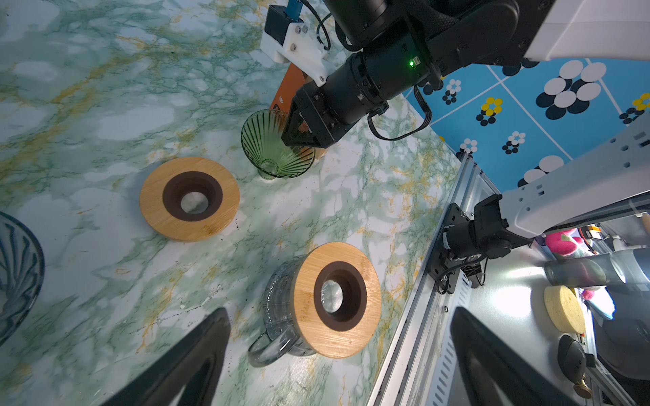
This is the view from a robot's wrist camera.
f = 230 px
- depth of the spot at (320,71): 253 mm.
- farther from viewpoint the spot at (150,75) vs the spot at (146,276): The spot at (150,75).
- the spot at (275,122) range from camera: 330 mm.
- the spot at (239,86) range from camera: 390 mm.
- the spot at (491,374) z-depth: 73 mm.
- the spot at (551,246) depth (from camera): 678 mm.
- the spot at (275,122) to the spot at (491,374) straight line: 327 mm.
